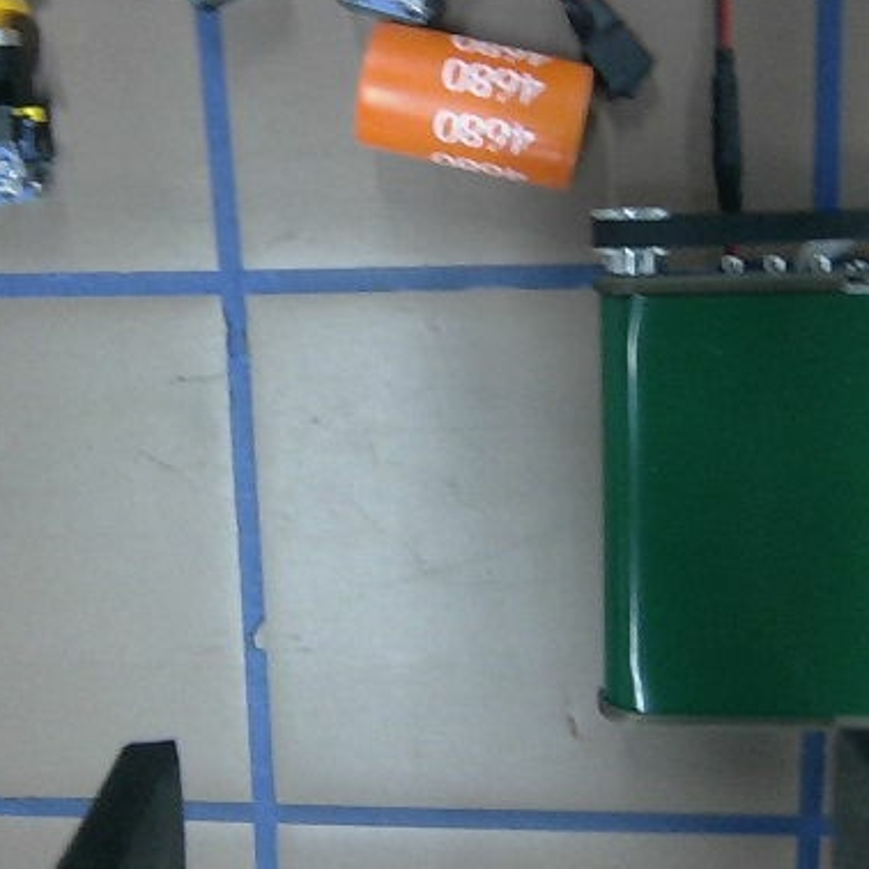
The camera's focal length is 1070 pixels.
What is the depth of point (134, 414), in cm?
45.2
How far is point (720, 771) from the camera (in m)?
0.463
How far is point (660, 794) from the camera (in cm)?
46.7
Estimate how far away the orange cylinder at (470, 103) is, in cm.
37.5
